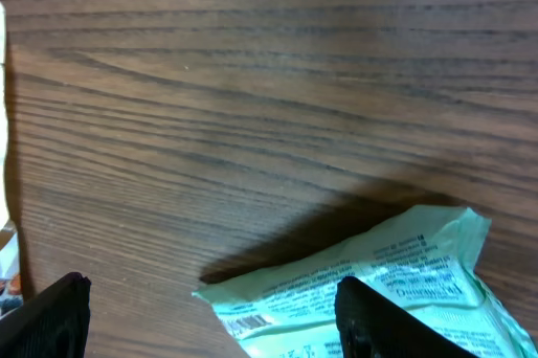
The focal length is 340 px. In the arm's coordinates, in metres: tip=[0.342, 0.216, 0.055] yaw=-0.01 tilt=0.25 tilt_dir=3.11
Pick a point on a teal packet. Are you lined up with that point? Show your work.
Teal packet: pixel (410, 258)
Going straight down, the gripper lands at: (256, 192)
Gap right in the picture: about 0.056 m
Gap up in the picture: about -0.003 m
Picture right, in the arm's axes = (cos(yaw), sin(yaw)) = (cos(-0.01), sin(-0.01)) = (1.000, -0.010)
Picture up, in the arm's axes = (-sin(yaw), cos(yaw)) = (0.010, 1.000)
Move = gap right * picture right + gap up * picture up = 0.056 * (1.000, -0.010) + (-0.003) * (0.010, 1.000) = (0.056, -0.004) m
Goal = tip + move = (0.342, 0.216) + (0.056, -0.004) = (0.398, 0.212) m
Length of the move = sqrt(0.056^2 + (-0.004)^2) = 0.056 m
Lined up (within 0.02 m)? 0.056 >= 0.02, so no
